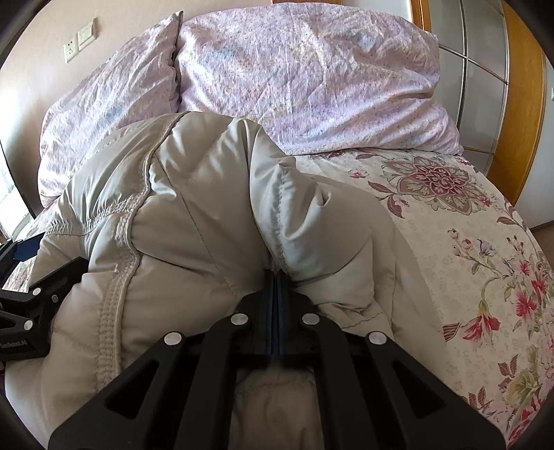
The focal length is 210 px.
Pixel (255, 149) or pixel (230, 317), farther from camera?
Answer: pixel (255, 149)
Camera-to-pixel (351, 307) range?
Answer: 10.1 cm
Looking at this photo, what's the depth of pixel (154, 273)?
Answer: 8.8 cm
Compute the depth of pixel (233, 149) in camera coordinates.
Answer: 11.2 cm
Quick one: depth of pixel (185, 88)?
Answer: 32.3 cm
